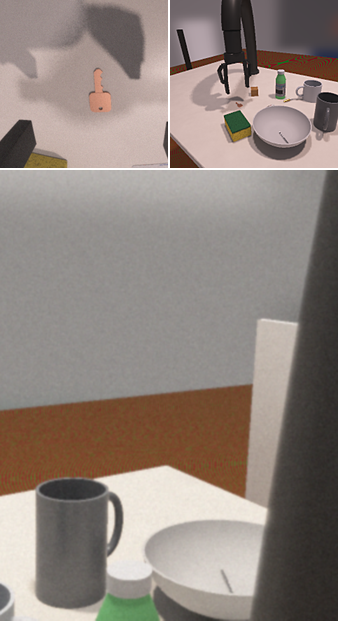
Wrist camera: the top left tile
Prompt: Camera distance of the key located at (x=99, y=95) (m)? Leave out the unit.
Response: 0.190

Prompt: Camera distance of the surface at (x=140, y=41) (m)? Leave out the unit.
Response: 0.169

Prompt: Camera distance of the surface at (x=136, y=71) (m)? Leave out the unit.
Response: 0.179

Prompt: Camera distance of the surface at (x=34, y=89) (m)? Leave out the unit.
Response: 0.202

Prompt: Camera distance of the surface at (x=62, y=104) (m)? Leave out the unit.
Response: 0.203

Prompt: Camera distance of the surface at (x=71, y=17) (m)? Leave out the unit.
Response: 0.171

